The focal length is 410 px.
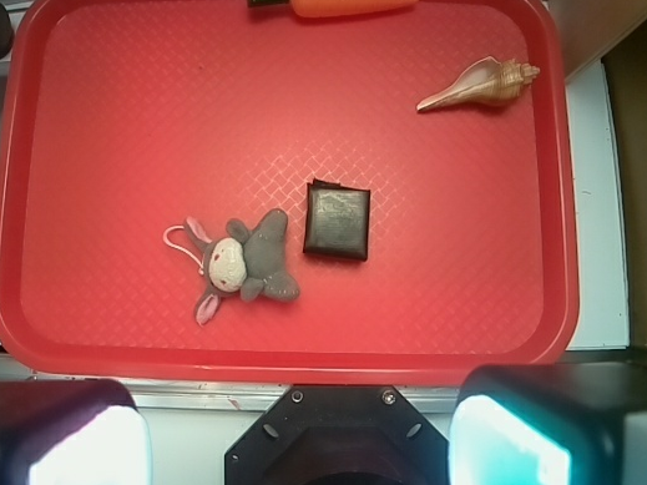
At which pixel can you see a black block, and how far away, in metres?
(337,220), 0.265 metres

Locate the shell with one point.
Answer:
(483, 82)

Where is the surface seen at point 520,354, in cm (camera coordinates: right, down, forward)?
(12.9, 7.3, 27.1)

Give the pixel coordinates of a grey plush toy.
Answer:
[246, 263]

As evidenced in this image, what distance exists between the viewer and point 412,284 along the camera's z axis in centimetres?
27.8

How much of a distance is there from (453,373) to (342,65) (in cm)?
22.1

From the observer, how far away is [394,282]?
27.7 centimetres

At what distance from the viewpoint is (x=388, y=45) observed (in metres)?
0.30

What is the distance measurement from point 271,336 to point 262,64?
0.19m

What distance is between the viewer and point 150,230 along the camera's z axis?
27.1 cm

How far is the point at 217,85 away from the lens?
0.29 metres

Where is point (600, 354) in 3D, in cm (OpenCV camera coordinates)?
(19.0, 7.6, 28.2)

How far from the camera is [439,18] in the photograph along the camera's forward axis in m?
0.31

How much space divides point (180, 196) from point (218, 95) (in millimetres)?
77

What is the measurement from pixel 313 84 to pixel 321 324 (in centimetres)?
16.7

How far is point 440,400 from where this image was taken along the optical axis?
0.27m

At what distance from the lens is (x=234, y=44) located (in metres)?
0.29
